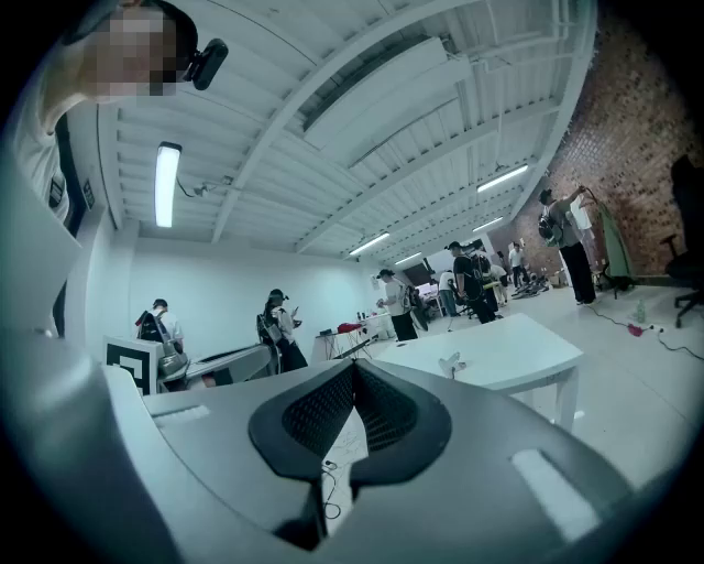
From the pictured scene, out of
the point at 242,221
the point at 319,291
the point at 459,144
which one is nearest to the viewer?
the point at 459,144

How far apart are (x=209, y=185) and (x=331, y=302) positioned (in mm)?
3328

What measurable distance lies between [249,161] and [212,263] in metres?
1.990

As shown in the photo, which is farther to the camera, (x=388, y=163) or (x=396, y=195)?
(x=396, y=195)

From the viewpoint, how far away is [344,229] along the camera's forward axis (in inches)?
148.62

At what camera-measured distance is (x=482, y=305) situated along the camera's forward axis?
7.737ft

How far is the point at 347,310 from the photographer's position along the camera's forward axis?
4319 mm

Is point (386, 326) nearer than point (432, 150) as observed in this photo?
No

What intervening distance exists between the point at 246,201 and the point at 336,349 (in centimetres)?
332.1

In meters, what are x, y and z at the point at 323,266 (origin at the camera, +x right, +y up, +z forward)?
(-0.799, 0.308, 4.318)

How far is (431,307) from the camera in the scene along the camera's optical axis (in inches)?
206.66

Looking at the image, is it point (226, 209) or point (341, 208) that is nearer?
point (226, 209)

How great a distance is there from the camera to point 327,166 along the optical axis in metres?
1.939

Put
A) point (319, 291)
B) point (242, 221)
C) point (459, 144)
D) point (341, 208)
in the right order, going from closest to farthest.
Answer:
1. point (459, 144)
2. point (242, 221)
3. point (341, 208)
4. point (319, 291)

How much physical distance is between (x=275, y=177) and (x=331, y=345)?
3.309 metres

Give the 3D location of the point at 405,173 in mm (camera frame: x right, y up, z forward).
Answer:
(772, 1577, 2221)

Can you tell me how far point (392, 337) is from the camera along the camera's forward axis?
4413 millimetres

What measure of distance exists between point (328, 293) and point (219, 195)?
9.917 feet

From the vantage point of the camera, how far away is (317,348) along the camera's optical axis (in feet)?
10.852

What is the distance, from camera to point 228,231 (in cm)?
250.1

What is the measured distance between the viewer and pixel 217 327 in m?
2.175

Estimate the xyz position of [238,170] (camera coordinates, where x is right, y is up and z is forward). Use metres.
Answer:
(-1.370, 1.268, 1.522)

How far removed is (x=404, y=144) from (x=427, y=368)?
249.0cm
